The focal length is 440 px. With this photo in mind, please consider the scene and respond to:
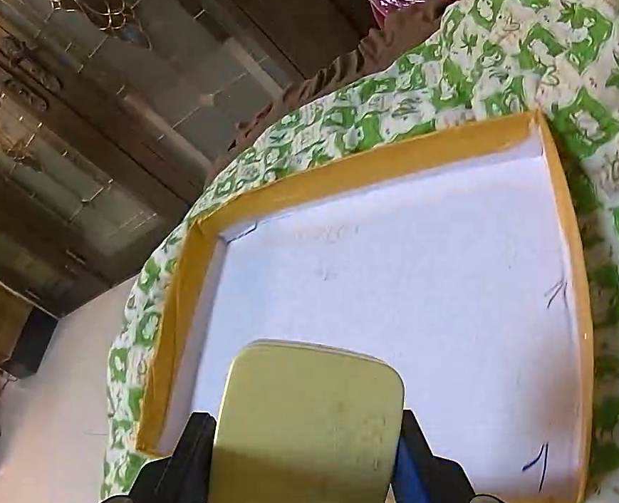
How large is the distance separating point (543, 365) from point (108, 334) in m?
1.929

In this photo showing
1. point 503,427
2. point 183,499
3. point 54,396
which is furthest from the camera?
point 54,396

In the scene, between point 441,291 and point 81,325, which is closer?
point 441,291

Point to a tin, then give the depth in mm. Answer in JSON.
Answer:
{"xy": [305, 459], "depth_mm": 98}

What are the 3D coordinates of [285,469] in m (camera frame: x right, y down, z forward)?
(-0.006, 0.053, 0.097)

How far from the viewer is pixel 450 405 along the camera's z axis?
22.5cm

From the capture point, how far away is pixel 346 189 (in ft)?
1.137

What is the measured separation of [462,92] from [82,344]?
2165 millimetres

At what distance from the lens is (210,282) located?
403 millimetres

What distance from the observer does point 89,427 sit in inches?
58.57

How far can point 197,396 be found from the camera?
34.7 centimetres

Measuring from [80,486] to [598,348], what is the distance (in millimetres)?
1705

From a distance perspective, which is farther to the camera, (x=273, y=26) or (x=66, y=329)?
(x=66, y=329)

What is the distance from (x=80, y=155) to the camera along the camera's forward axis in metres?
1.420

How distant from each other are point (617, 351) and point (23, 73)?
5.195 ft

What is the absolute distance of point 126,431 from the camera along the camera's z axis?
38.3cm

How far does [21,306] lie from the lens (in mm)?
2343

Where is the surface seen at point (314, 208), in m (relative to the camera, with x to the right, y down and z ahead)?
(0.004, -0.037, 0.374)
